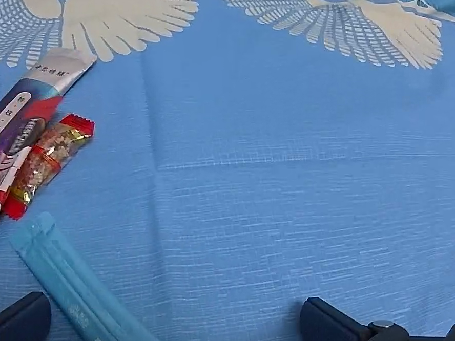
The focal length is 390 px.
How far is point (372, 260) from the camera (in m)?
0.163
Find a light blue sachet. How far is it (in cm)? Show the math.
Pixel: (103, 311)
Edges: (79, 335), (118, 299)
Span in pixels = sqrt((118 - 79)**2 + (335 - 299)**2) = 53 px
Physical span ~ 2.1 cm
Distance = focal length * physical span / span in pixels = 390 * 2.1 / 53 = 15.5 cm
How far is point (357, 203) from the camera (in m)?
0.184
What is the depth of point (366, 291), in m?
0.153
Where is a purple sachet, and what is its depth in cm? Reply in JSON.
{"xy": [18, 122], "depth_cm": 20.8}
